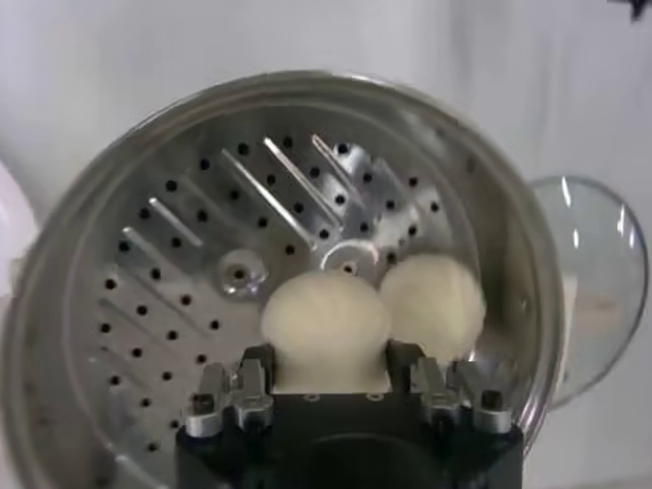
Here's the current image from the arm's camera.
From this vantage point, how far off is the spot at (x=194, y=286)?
Maybe 27.2 cm.
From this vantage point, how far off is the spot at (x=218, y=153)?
Maybe 25.9 cm.
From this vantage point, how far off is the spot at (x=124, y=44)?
Maybe 36.1 cm.
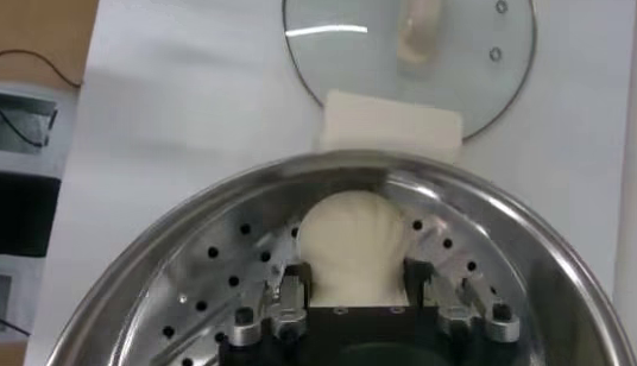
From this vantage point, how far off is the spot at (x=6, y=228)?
Maybe 82.4 cm.
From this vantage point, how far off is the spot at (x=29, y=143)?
Maybe 90.5 cm.
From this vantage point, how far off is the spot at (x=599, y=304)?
Maybe 19.5 cm.
